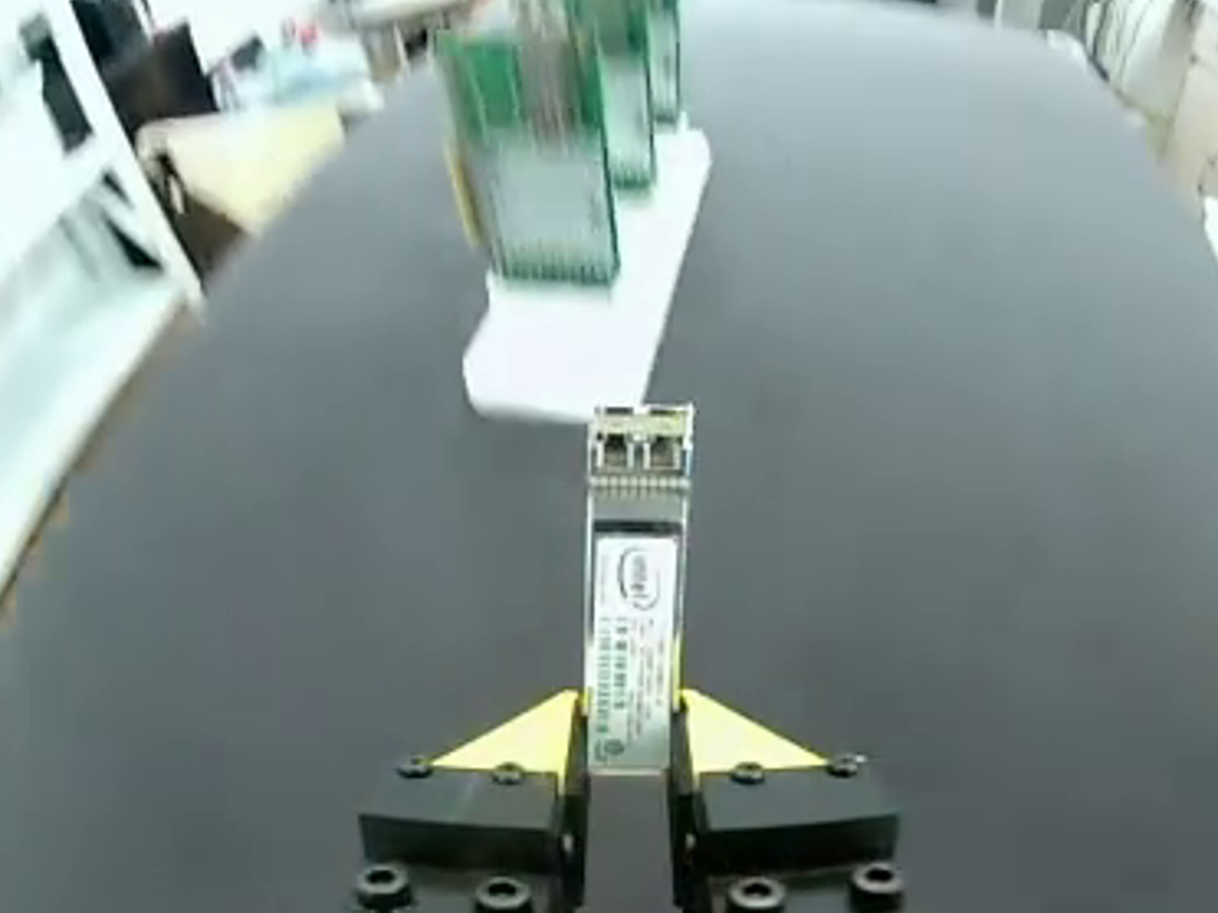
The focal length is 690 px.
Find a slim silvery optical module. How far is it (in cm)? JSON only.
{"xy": [641, 448], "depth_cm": 9.8}
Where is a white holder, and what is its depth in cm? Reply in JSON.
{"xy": [553, 356], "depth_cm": 31.5}
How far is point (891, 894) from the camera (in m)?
0.06
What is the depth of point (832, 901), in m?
0.06
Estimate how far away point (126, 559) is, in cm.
26.5
